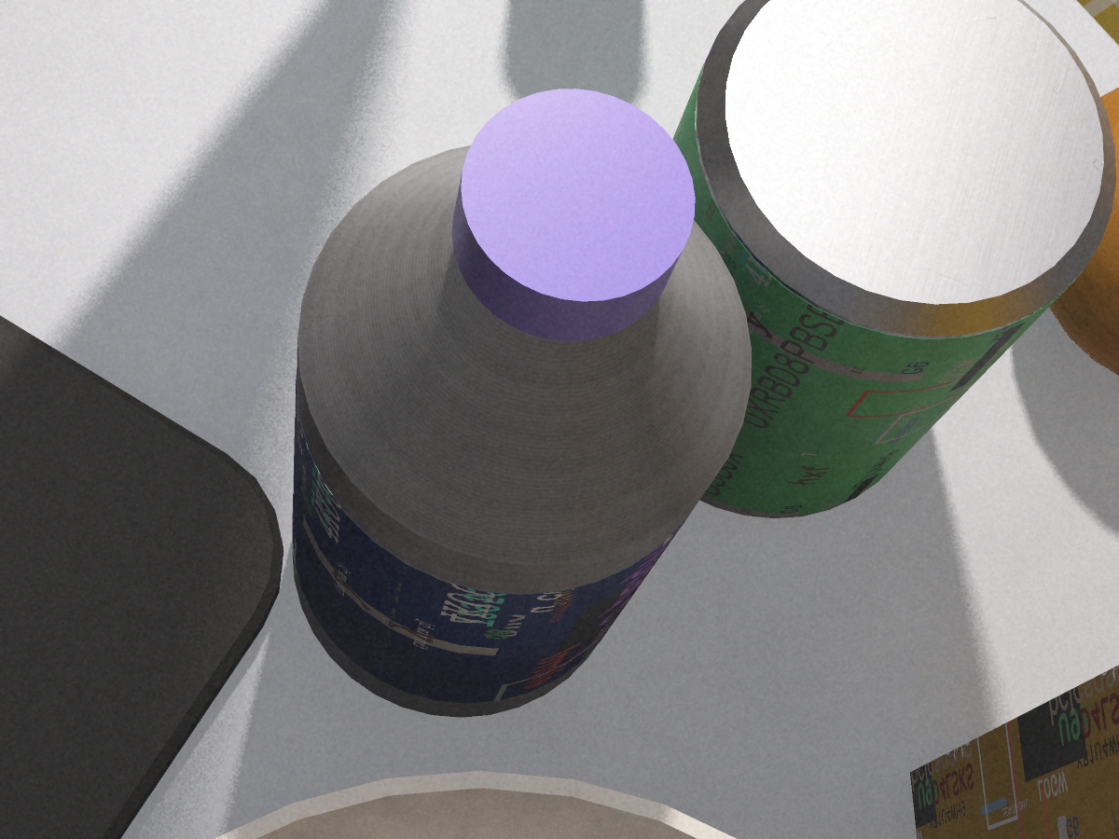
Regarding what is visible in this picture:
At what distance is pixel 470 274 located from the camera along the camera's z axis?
238 millimetres

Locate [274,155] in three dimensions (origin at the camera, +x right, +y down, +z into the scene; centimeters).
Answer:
(-6.4, -5.9, 41.3)

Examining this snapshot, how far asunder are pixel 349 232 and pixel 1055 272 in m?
0.117

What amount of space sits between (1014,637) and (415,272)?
7.80 inches

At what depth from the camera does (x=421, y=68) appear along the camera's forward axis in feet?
1.399

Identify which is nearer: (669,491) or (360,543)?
(669,491)

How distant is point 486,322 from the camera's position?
24.6cm

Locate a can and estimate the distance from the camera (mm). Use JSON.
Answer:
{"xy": [885, 219], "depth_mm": 303}

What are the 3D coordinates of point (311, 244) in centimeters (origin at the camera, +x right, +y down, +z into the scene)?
(-5.5, -3.9, 40.7)

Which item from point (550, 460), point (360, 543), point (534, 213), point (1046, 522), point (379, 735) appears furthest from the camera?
point (1046, 522)

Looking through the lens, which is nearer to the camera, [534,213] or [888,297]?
[534,213]

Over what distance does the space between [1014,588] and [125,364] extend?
0.198 m

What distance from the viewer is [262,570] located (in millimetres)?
370

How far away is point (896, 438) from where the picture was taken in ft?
1.166

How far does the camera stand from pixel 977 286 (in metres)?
0.301

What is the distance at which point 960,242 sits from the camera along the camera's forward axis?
0.304 metres

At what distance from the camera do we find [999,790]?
33.7 centimetres
